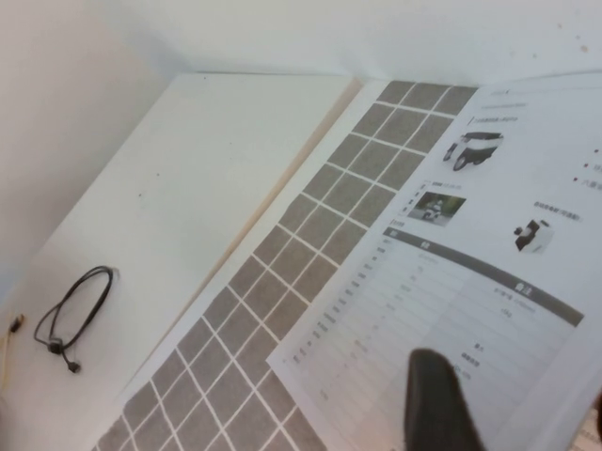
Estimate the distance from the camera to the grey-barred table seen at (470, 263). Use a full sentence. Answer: The range from the camera to the grey-barred table seen at (470, 263) is 13.7 inches.
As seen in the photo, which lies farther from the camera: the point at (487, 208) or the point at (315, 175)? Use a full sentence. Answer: Depth comparison of the point at (487, 208) and the point at (315, 175): the farther is the point at (315, 175).
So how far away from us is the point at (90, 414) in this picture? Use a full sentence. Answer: Seen from the camera, the point at (90, 414) lies at a depth of 23.0 inches.
